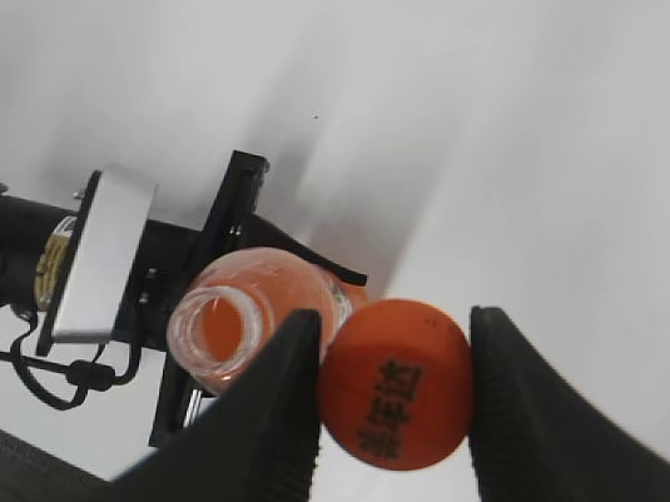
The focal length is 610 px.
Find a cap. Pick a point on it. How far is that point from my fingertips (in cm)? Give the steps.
Where the fingertips would meet: at (397, 354), depth ≈ 12.1 cm
Cap: at (395, 383), depth ≈ 10.6 cm
Forward = object depth - fingertip depth = 10.6 - 12.1 = -1.5 cm
Right of the fingertips ≈ 0.0 cm
Down from the fingertips ≈ 0.2 cm
Straight-line distance = √(forward² + right² + down²) = √((-1.5)² + 0.0² + 0.2²) = 1.5 cm
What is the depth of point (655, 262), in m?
0.410
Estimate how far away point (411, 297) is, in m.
0.420
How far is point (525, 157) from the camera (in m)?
0.422
